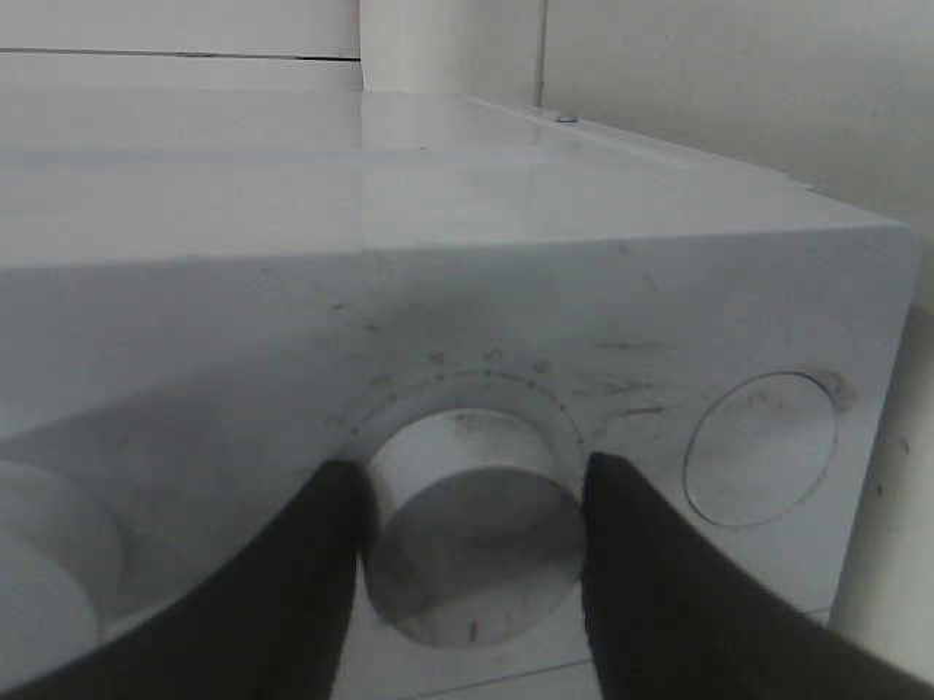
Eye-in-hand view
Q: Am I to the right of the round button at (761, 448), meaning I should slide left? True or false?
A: False
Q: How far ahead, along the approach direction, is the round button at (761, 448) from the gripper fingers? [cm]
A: 2.6
